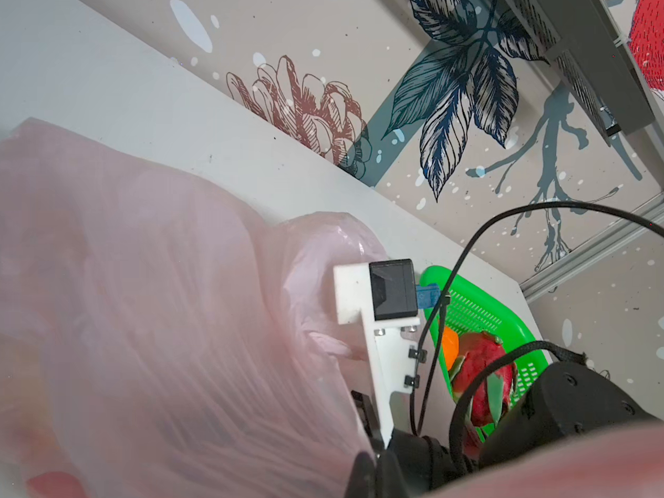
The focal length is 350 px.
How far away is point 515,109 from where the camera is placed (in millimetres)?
616

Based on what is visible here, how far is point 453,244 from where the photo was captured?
2.600 ft

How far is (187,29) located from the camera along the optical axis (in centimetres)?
52.5

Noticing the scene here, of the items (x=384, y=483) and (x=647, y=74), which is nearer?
(x=384, y=483)

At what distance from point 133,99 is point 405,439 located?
450 mm

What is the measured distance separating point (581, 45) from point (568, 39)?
0.060ft

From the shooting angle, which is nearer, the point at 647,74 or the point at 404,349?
the point at 404,349

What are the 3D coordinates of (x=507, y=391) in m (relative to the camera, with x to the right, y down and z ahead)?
(0.220, 0.167, 0.412)

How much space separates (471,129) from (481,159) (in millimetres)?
71

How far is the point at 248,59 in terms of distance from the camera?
551mm

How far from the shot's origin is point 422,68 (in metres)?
0.567

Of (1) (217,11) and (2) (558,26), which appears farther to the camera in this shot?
(1) (217,11)

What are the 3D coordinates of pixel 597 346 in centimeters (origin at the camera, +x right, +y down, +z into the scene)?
(62.5, 21.5, 75.4)

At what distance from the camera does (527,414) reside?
5.62 inches

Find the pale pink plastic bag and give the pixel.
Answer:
[132,308]

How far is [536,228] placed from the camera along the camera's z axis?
808mm

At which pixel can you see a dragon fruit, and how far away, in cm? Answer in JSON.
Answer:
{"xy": [478, 354], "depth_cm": 44.2}

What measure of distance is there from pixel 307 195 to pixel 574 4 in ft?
1.253

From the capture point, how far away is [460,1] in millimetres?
507
